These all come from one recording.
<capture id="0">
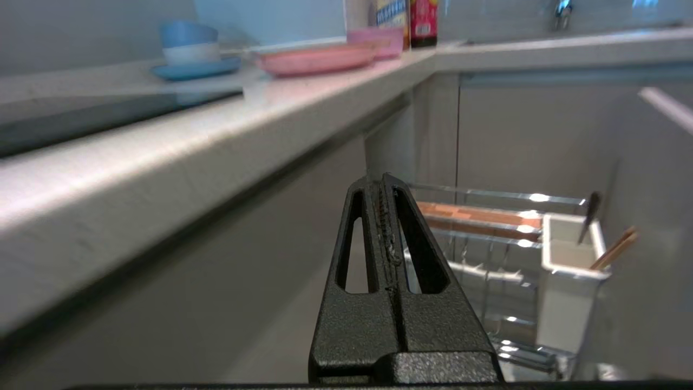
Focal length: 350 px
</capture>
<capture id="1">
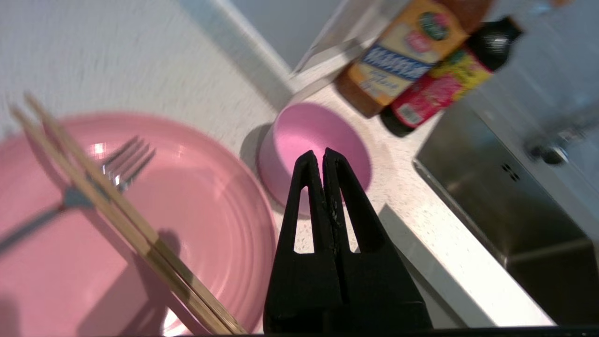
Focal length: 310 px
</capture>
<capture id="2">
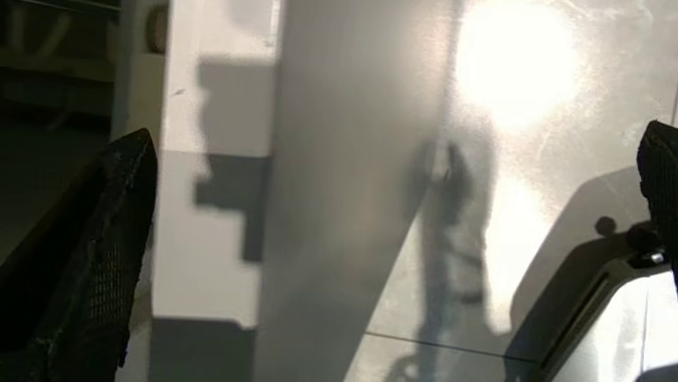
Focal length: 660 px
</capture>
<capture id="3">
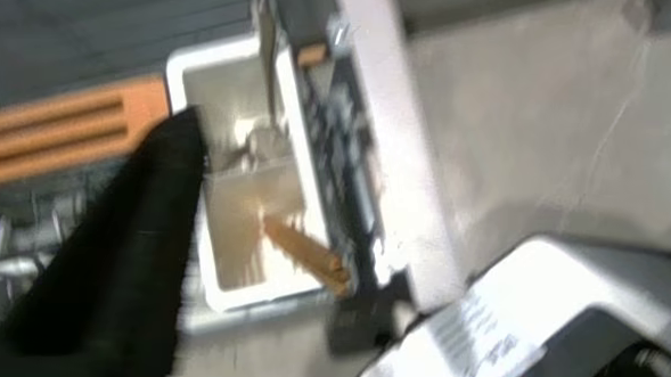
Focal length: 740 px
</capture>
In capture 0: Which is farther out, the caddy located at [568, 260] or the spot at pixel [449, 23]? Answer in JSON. {"result": "spot at pixel [449, 23]"}
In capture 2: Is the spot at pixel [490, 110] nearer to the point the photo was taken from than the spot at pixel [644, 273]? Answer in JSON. {"result": false}
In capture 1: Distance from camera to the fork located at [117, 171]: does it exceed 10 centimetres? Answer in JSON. {"result": true}
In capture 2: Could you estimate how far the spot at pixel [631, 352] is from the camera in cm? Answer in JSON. {"result_cm": 60.1}
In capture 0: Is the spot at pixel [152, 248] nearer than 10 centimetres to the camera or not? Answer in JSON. {"result": false}
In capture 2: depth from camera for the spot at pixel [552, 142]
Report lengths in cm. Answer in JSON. {"result_cm": 84.4}
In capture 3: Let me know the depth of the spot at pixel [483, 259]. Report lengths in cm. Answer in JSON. {"result_cm": 98.6}
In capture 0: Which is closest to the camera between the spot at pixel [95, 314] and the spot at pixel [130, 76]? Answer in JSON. {"result": "spot at pixel [95, 314]"}
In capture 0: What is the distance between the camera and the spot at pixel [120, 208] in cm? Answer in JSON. {"result_cm": 19.3}
